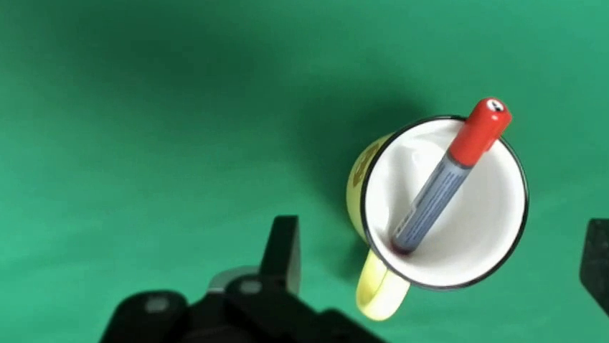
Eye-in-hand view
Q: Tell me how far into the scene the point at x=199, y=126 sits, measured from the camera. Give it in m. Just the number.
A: 0.353
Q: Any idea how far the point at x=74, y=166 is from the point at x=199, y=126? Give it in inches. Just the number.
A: 3.2
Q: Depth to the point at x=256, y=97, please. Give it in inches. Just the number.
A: 14.0
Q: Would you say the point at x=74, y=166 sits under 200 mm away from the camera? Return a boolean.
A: False
